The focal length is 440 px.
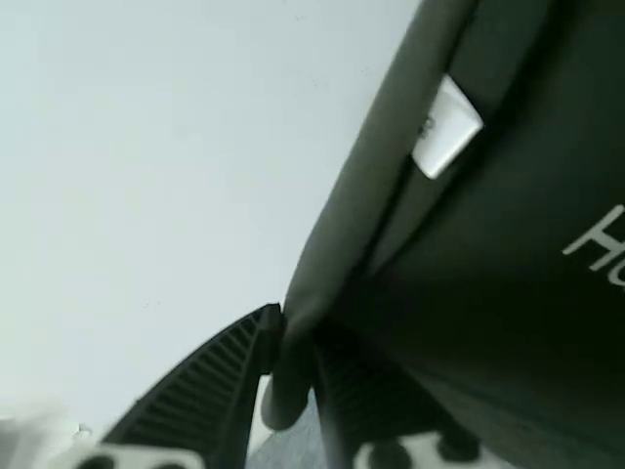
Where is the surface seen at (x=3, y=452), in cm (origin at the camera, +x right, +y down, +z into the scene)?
(-27.8, 19.7, 39.4)

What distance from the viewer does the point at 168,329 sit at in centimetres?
37.5

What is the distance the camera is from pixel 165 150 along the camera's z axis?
28.5 cm

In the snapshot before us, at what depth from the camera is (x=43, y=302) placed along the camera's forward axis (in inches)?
12.64

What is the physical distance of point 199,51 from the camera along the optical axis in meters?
0.257

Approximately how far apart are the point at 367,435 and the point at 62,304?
0.313 m

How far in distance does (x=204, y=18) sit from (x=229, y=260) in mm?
173

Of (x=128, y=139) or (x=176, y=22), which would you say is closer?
(x=176, y=22)

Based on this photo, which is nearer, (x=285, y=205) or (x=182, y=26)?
(x=182, y=26)

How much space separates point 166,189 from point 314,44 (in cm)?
13.6

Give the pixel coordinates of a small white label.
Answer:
(444, 137)

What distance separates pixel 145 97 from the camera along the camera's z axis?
263 mm

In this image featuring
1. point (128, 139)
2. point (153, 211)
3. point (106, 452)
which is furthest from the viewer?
point (153, 211)

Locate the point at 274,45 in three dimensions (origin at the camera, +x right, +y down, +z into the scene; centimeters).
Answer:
(-2.2, -11.5, 26.7)

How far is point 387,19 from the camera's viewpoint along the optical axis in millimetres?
274

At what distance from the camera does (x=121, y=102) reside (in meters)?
0.260

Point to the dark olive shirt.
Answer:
[508, 294]

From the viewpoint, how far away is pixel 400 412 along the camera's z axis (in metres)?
0.088
